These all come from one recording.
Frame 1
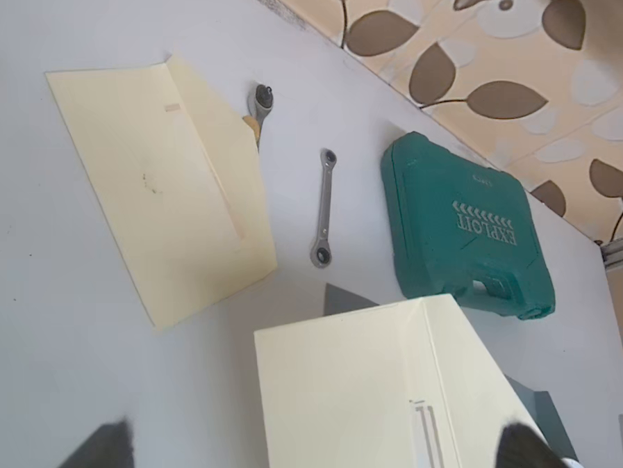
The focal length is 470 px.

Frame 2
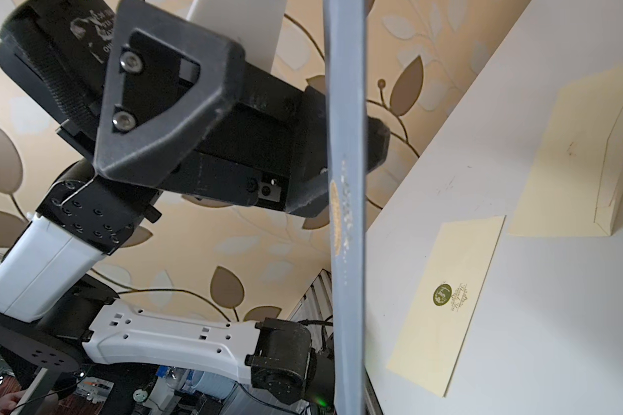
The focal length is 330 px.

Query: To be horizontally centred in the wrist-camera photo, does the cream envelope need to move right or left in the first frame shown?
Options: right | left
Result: right
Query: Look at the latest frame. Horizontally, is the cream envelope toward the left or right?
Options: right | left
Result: right
